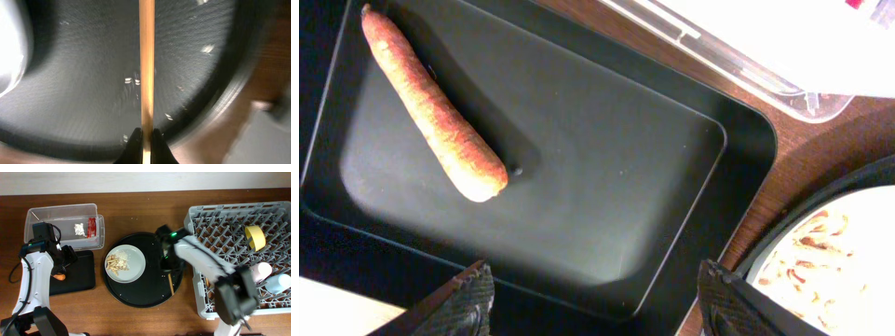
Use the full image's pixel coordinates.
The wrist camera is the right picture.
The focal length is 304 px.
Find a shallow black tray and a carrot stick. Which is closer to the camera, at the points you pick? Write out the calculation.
Shallow black tray: pixel (578, 187), depth ≈ 21.0 cm
Carrot stick: pixel (434, 118), depth ≈ 17.9 cm
Comparison: 17.9 < 21.0
Closer: carrot stick
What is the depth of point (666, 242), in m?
0.224
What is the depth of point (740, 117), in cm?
18.0
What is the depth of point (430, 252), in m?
0.212
